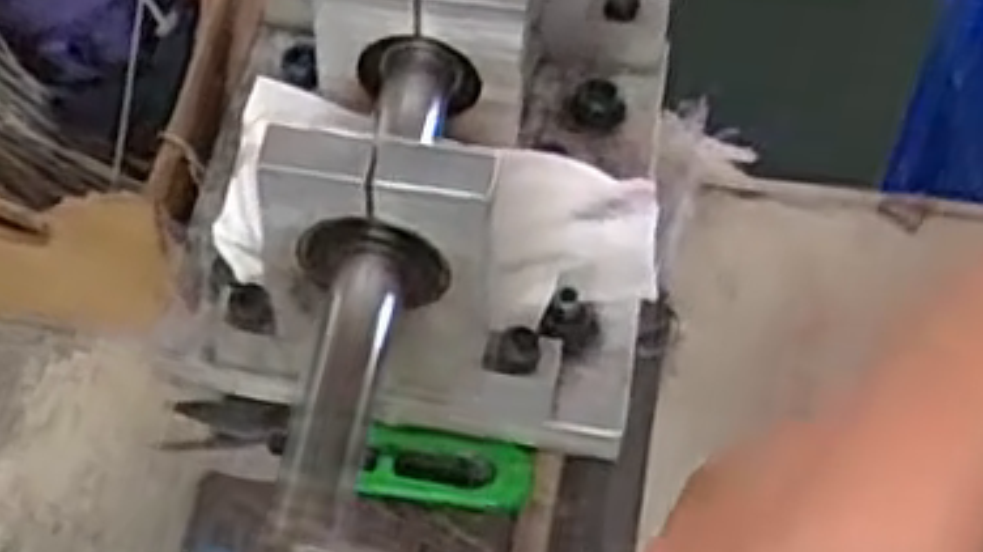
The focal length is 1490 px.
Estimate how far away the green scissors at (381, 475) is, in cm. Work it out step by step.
Opposite edges: (179, 417), (534, 477)
Actual size across the line of sight ≈ 11.4 cm
Apparent size = √((534 − 179)² + (477 − 417)²) = 360 px
Depth = focal length × actual size ÷ apparent size = 1490 × 11.4 ÷ 360 = 47.2 cm
